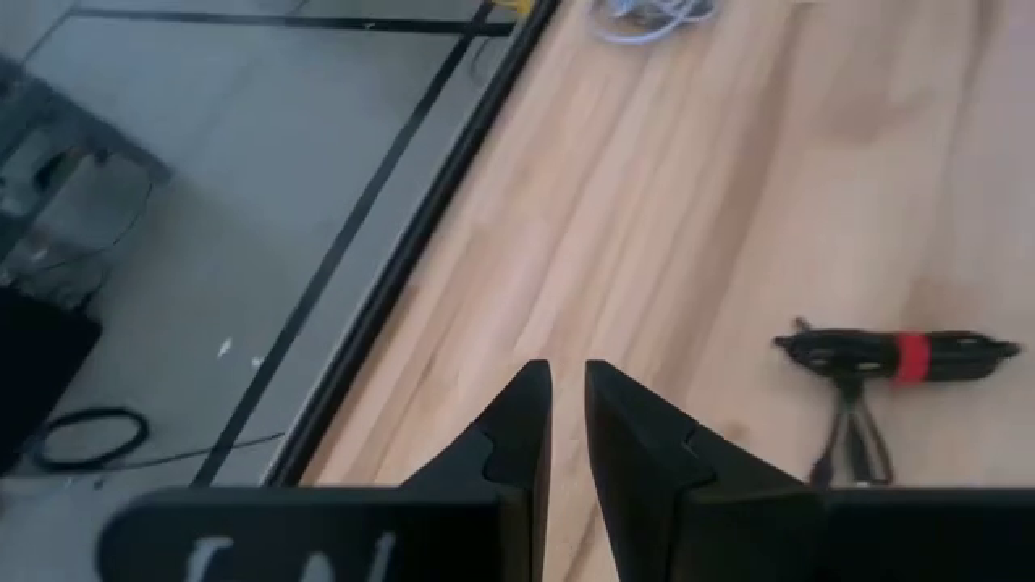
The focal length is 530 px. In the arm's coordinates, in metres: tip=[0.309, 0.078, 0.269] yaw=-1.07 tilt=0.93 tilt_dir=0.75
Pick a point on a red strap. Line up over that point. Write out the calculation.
Red strap: at (914, 346)
Spot straight below the gripper: (677, 536)
Error right in the picture ≈ 0.152 m
Error up in the picture ≈ 0.091 m
Picture right, in the arm's axes = (cos(yaw), sin(yaw)) = (cos(-1.07), sin(-1.07)) = (0.480, -0.877)
Picture up, in the arm's axes = (-sin(yaw), cos(yaw)) = (0.877, 0.480)
Move = error right × picture right + error up × picture up = 0.152 × (0.480, -0.877) + 0.091 × (0.877, 0.480) = (0.153, -0.090) m
New position = tip + move = (0.309, 0.078) + (0.153, -0.090) = (0.462, -0.012) m
Length of the move = √(0.153² + (-0.090)²) = 0.178 m
Lined up to begin with (within 0.02 m)? 0.178 ≥ 0.02, so no
